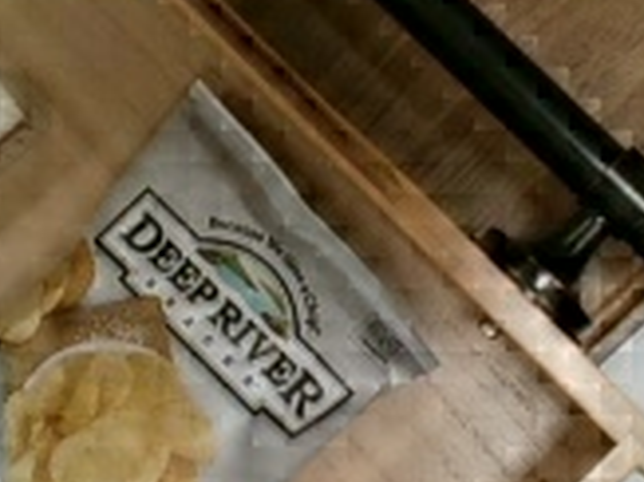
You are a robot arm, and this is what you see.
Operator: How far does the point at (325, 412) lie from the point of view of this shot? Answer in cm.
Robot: About 40.8 cm.
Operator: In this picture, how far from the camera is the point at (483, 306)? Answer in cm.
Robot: About 35.7 cm.
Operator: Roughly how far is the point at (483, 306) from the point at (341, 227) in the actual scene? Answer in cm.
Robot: About 9.5 cm.
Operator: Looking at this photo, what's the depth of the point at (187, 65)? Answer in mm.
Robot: About 451 mm.
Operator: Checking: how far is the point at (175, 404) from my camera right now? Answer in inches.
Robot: About 15.9 in.
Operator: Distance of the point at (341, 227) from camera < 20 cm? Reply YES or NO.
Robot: NO.
